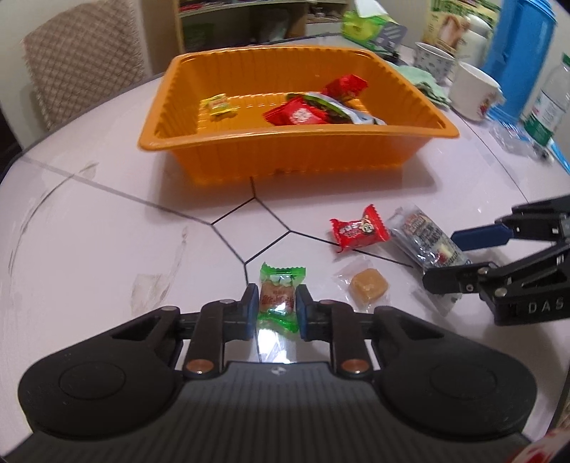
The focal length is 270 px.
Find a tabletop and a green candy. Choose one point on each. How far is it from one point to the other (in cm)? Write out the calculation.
Tabletop: pixel (107, 249), depth ~ 19.0 cm
Green candy: pixel (278, 297), depth ~ 15.3 cm
Difference across the image ~ 14.5 cm
Depth difference = 19.0 - 15.3 = 3.7 cm
Distance = sqrt(difference across the image**2 + depth difference**2) = sqrt(14.5**2 + 3.7**2) = 15.0 cm
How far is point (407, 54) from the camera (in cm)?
54.5
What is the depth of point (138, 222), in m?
0.208
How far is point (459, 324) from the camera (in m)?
0.163
